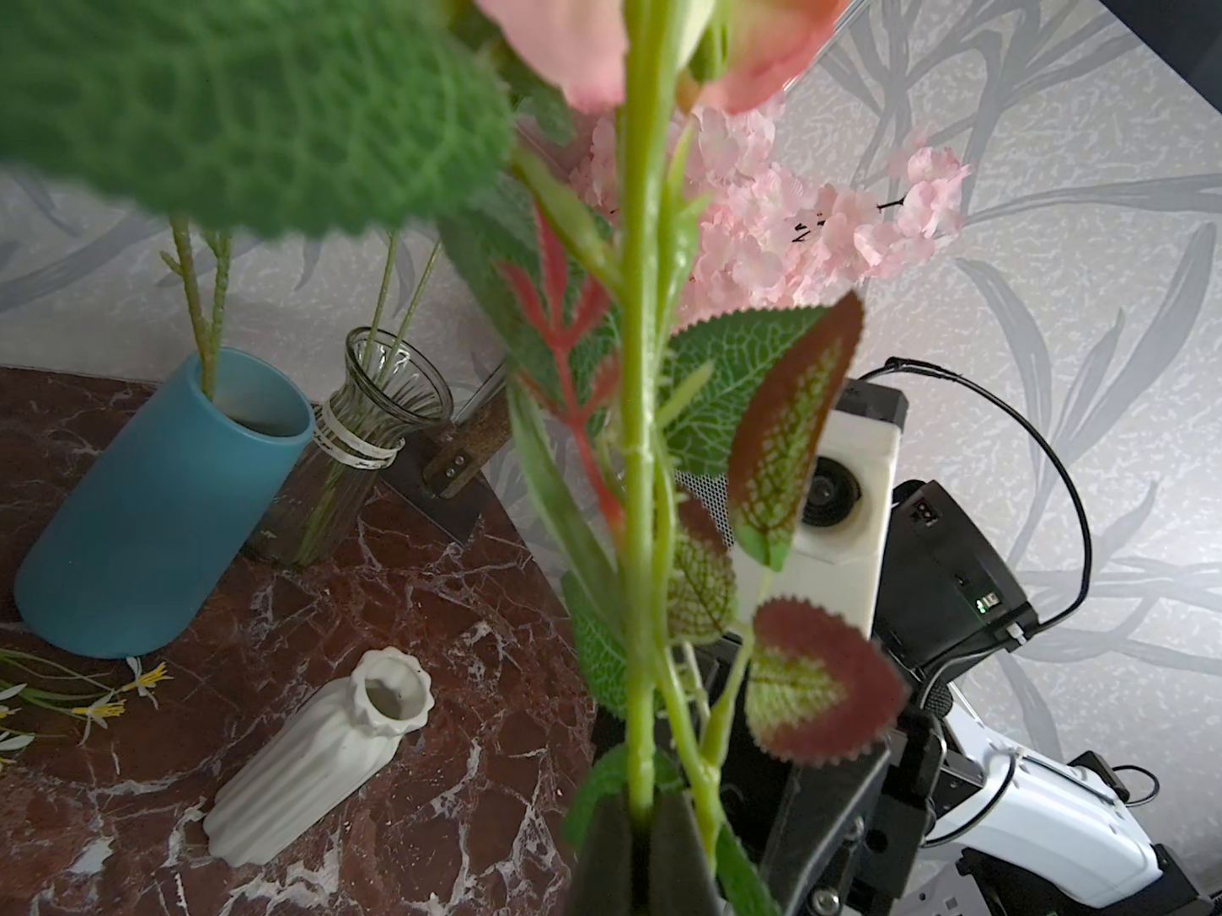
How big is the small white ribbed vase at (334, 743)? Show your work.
Real span ~ 18.3 cm
Endpoints: (218, 856), (417, 664)
Span in pixels = sqrt((417 - 218)**2 + (856 - 664)**2) = 277 px
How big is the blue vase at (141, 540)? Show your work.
Real span ~ 22.2 cm
Endpoints: (66, 650), (265, 362)
Span in pixels = sqrt((265 - 66)**2 + (650 - 362)**2) = 350 px
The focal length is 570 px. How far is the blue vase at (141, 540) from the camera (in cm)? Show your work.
Distance from the camera = focal length * real span / span in pixels = 570 * 22.2 / 350 = 36.2 cm
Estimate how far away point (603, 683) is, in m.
0.10
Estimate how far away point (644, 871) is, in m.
0.08
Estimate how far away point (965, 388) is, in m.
0.70
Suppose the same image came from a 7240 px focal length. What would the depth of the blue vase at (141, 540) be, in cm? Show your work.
Distance from the camera = focal length * real span / span in pixels = 7240 * 22.2 / 350 = 459.2 cm
